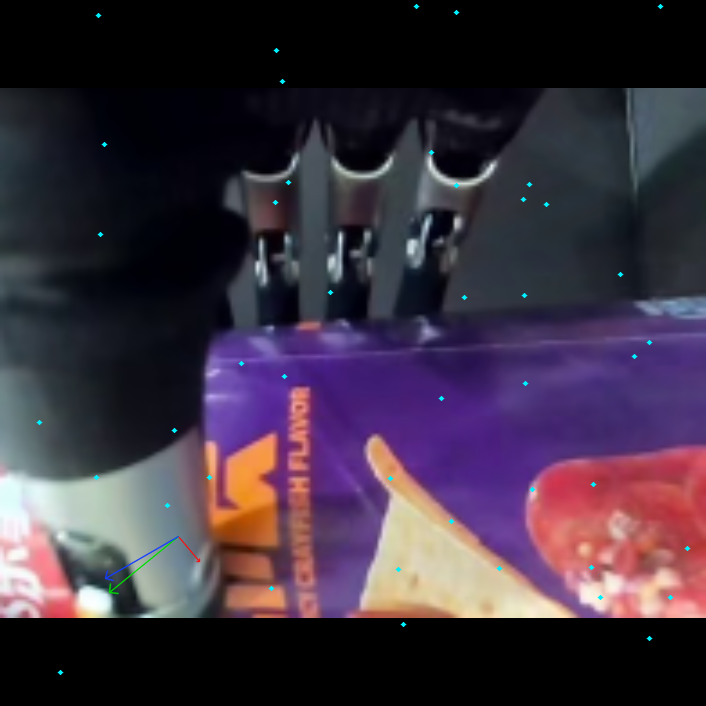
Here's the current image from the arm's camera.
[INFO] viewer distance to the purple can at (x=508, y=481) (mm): 90
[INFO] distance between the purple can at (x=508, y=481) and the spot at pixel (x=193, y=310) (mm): 65
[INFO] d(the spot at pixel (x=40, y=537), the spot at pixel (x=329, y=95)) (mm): 94
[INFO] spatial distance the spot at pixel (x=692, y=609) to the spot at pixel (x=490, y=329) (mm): 59
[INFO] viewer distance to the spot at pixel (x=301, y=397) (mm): 94
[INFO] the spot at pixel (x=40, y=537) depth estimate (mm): 87
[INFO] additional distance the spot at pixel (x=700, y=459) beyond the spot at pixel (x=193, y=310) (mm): 38
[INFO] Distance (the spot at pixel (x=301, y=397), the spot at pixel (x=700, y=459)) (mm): 69
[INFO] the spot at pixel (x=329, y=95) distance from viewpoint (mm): 57
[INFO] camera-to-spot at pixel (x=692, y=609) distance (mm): 90
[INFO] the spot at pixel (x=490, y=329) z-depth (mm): 103
